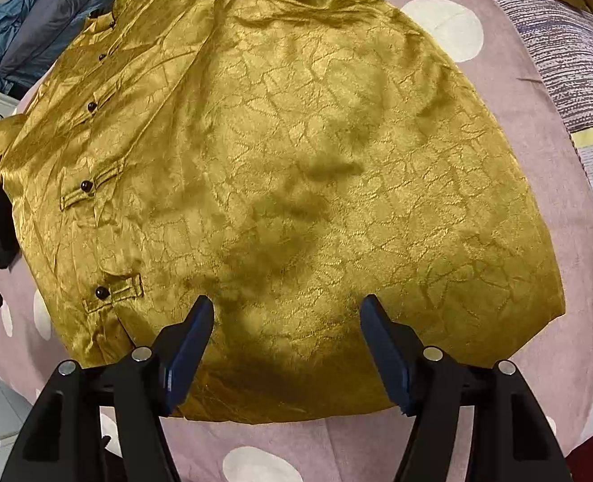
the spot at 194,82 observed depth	6.5 inches
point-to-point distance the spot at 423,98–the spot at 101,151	10.2 inches
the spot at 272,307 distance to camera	6.2 inches
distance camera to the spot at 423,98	5.5 inches
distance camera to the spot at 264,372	6.3 inches
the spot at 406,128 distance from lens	5.6 inches
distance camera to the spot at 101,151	7.6 inches
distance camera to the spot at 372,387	5.7 inches
